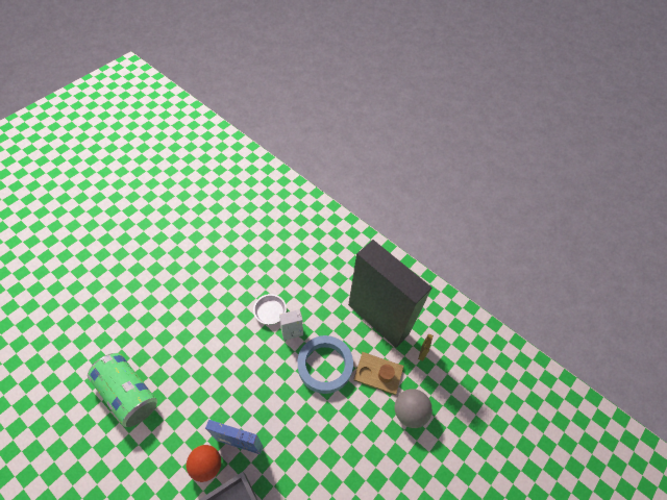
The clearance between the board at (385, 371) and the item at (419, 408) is 1.4cm.
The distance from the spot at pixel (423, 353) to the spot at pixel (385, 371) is 8.2cm.
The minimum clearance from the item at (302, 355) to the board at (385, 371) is 0.7cm.
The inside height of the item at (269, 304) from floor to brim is 1.3cm.
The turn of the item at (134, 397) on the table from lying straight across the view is 45 deg.
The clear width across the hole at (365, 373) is 2.4cm.
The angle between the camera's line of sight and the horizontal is 58 deg.
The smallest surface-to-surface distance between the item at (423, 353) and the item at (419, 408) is 7.0cm.
